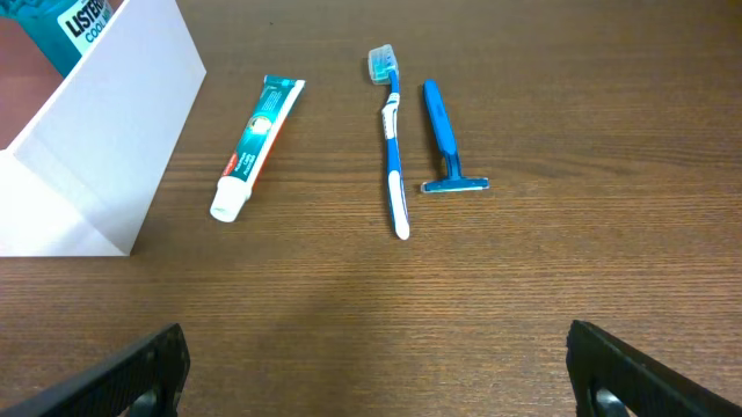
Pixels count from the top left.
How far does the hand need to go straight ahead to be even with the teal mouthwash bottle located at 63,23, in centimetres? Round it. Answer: About 16 cm.
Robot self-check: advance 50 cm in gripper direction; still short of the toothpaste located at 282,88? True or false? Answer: False.
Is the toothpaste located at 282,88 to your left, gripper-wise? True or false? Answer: True.
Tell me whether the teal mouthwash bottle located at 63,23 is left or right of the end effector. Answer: Left.
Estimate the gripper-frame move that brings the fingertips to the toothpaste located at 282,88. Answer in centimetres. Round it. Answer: Left: 7 cm, up: 3 cm and forward: 25 cm.
